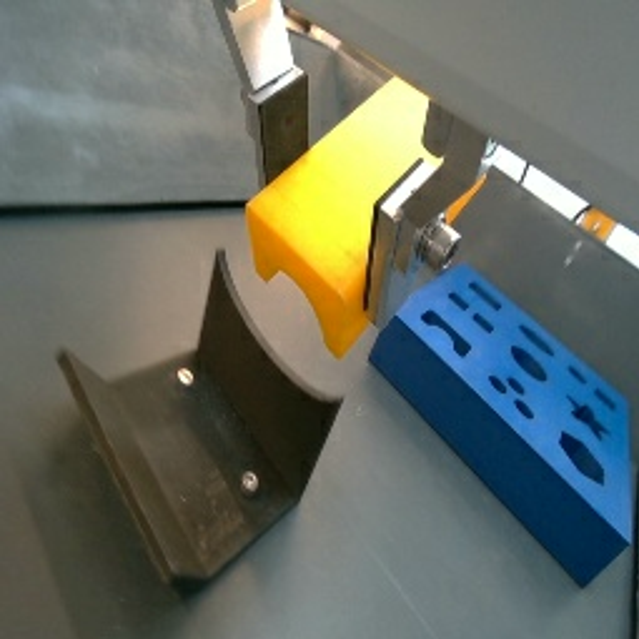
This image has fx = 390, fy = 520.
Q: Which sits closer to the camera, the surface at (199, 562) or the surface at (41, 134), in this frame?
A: surface at (199, 562)
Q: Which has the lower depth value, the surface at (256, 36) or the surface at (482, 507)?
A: surface at (256, 36)
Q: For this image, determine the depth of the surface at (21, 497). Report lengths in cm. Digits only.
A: 19.7
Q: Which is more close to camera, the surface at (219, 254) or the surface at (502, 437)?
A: surface at (219, 254)
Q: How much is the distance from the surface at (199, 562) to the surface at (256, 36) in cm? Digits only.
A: 18.7
